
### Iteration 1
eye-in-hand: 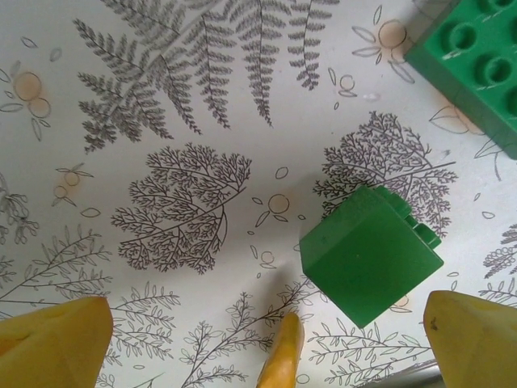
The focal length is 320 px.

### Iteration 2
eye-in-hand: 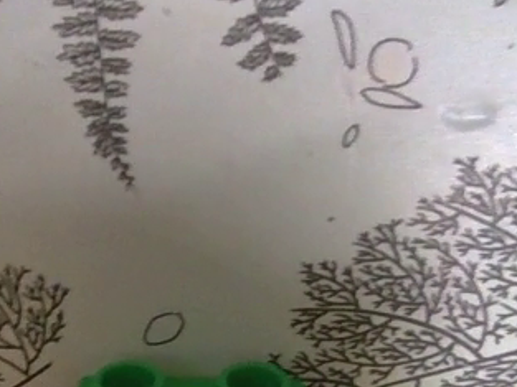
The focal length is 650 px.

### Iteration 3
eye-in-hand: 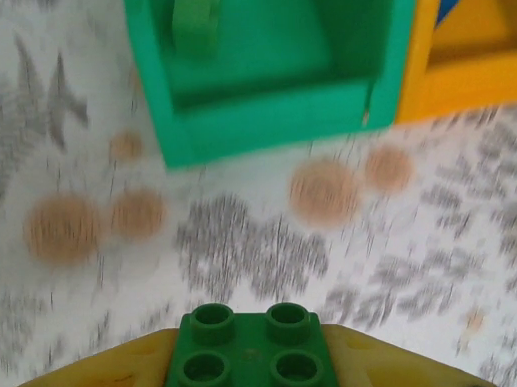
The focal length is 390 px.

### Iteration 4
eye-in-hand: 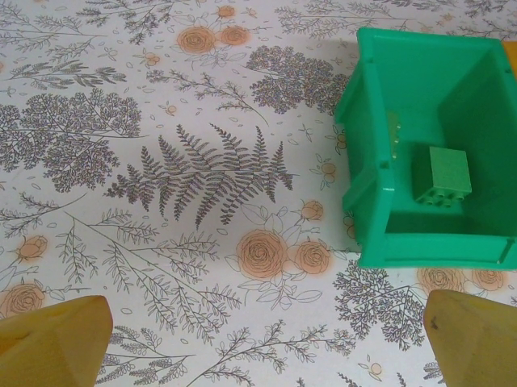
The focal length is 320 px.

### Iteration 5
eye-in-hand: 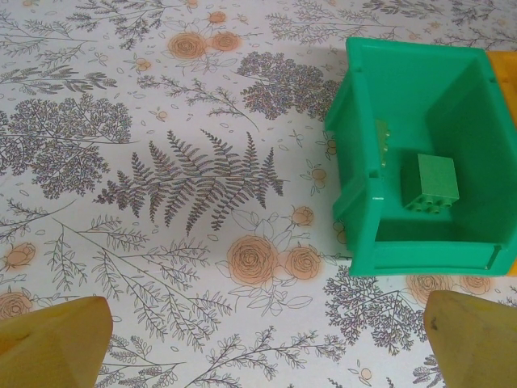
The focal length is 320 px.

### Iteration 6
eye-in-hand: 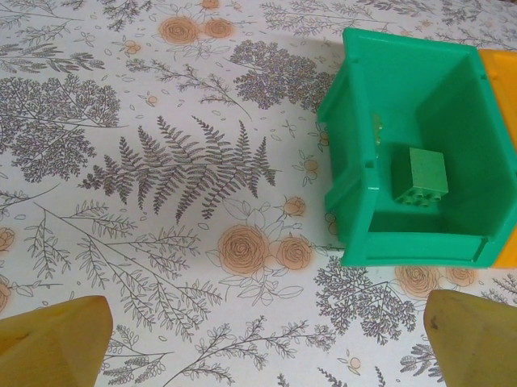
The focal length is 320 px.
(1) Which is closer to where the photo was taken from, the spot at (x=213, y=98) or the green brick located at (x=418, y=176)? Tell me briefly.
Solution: The green brick located at (x=418, y=176) is in front.
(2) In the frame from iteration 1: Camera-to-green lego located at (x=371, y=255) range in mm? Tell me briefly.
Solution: It's 112 mm away.
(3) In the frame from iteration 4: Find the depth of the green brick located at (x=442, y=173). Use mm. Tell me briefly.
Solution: Around 254 mm.
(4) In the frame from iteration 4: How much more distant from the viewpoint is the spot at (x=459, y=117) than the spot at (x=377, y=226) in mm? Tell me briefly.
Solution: 80 mm, approximately.
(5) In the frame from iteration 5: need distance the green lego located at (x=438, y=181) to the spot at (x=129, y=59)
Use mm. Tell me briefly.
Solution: Somewhere around 316 mm.
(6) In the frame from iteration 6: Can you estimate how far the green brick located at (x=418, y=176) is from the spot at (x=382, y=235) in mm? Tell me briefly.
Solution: roughly 74 mm
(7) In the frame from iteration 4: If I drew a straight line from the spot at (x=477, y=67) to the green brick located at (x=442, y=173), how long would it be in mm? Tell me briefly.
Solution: That's roughly 99 mm.
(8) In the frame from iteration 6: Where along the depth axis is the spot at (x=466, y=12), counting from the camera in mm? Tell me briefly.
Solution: It's about 420 mm away.
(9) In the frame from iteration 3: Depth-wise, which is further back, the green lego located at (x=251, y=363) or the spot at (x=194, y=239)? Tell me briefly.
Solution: The more distant is the spot at (x=194, y=239).
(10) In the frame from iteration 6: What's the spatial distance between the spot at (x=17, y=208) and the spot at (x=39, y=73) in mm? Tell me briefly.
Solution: About 130 mm, straight-line.
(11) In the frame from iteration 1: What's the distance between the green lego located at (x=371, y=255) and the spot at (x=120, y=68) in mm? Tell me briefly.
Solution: Just about 126 mm.
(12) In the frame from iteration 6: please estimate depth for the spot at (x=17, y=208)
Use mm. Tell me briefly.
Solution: Approximately 232 mm.
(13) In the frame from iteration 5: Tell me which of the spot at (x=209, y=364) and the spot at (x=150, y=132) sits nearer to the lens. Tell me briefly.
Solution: The closer one is the spot at (x=209, y=364).
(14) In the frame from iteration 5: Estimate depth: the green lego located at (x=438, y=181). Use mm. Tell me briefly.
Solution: It's 258 mm away.
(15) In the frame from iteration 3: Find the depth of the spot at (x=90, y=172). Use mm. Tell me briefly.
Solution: I'd estimate 216 mm.
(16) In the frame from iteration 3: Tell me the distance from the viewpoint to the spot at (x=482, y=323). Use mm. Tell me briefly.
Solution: I'd estimate 221 mm.
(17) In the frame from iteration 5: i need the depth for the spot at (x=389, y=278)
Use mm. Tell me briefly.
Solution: That's 256 mm.
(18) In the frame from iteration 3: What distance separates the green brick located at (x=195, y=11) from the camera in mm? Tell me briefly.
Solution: That's 206 mm.
